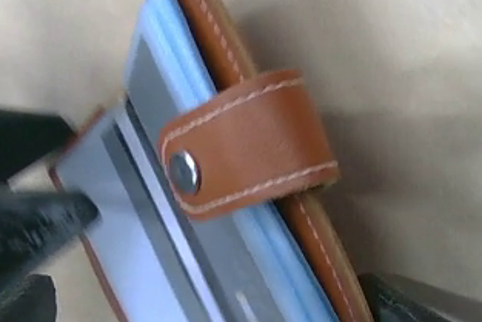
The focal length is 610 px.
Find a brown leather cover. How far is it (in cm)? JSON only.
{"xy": [254, 140], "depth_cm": 11.3}
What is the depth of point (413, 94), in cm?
13.4
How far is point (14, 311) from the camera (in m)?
0.118
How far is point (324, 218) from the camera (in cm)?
12.2
